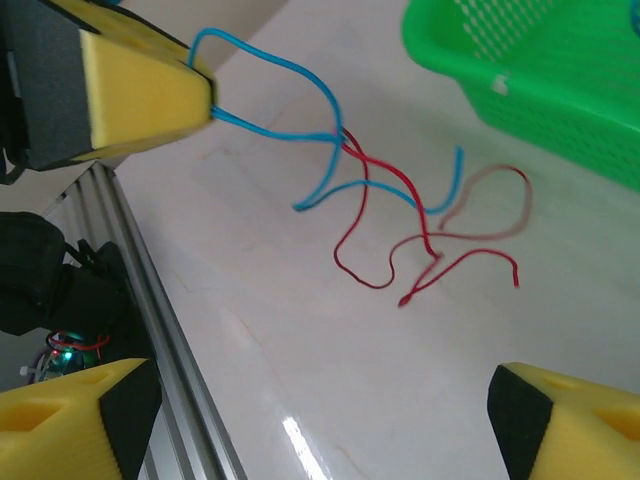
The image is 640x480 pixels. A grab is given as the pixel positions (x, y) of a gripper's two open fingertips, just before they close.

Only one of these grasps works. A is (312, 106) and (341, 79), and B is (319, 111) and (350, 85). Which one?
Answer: A

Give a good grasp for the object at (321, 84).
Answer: [[308, 93], [327, 75]]

